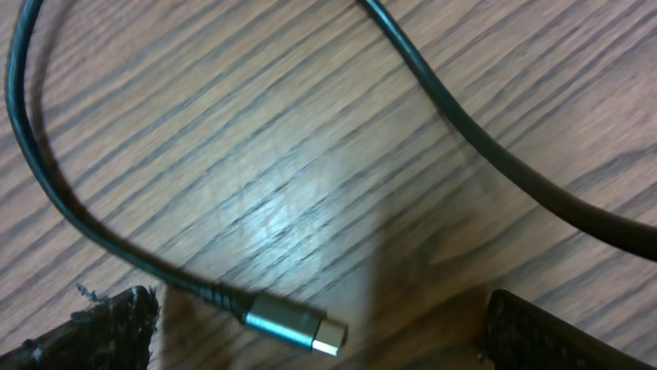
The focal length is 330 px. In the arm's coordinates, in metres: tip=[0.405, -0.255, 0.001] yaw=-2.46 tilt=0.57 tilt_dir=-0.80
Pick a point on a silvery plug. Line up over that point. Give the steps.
Silvery plug: pixel (299, 328)
Going straight down, the gripper lands at: (326, 299)
Offset right in the image ≈ -0.008 m
Offset up in the image ≈ -0.007 m
Image right, in the arm's axes = (cos(yaw), sin(yaw)) = (cos(-2.46), sin(-2.46)) = (-0.777, -0.630)
Image up, in the arm's axes = (-sin(yaw), cos(yaw)) = (0.630, -0.777)
Move = offset right * image right + offset up * image up = -0.008 * (-0.777, -0.630) + (-0.007) * (0.630, -0.777) = (0.002, 0.010) m
New position = tip + move = (0.405, -0.255) + (0.002, 0.010) = (0.407, -0.245) m
Distance to move = sqrt(0.002^2 + 0.010^2) = 0.010 m
Lined up to begin with (within 0.02 m)? 0.010 < 0.02, so yes
